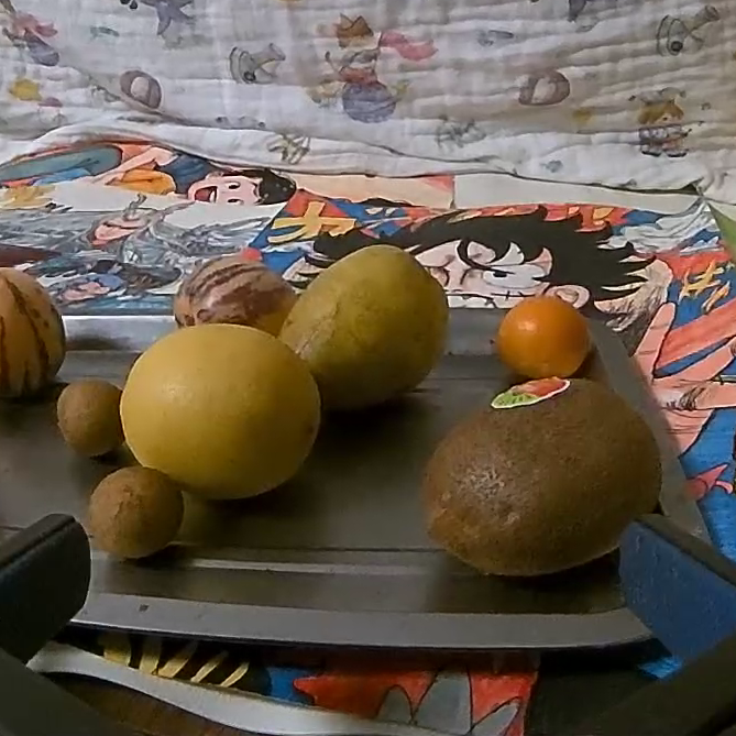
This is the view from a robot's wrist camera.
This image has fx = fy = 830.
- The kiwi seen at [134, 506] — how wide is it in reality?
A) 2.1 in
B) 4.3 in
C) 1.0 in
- C) 1.0 in
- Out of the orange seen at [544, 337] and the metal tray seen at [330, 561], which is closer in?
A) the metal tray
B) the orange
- A) the metal tray
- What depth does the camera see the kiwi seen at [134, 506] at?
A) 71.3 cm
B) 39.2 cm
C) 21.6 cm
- C) 21.6 cm
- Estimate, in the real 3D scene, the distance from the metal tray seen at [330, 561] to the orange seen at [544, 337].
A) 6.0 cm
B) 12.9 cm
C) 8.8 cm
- B) 12.9 cm
